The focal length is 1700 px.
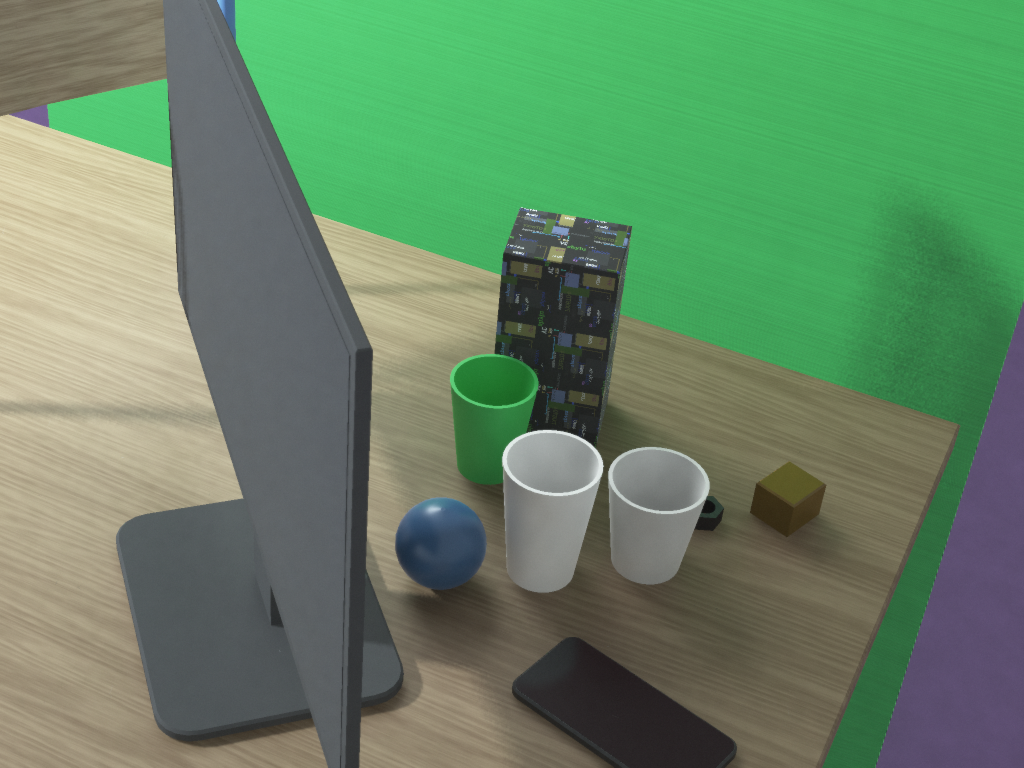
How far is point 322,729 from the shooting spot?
38.62 inches

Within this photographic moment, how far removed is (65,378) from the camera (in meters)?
1.403

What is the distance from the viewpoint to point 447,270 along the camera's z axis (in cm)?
157.3

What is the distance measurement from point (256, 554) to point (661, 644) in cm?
29.6

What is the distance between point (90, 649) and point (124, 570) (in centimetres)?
7.1

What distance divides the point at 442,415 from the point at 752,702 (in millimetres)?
373

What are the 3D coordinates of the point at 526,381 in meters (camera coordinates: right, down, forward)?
(0.011, -0.002, 1.325)

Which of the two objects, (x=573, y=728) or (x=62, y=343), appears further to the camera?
(x=62, y=343)

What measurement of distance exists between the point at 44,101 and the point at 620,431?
1.723 feet

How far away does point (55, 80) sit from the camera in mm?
1285

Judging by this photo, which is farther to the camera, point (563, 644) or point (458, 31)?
point (458, 31)

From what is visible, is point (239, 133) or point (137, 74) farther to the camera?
point (137, 74)

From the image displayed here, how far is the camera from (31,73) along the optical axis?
127.0cm

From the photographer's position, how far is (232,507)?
1.280 m

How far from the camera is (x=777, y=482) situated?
1.315 metres

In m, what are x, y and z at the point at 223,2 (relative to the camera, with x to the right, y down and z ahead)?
(-0.228, -0.301, 1.340)

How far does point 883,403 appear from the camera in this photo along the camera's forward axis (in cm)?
146.2
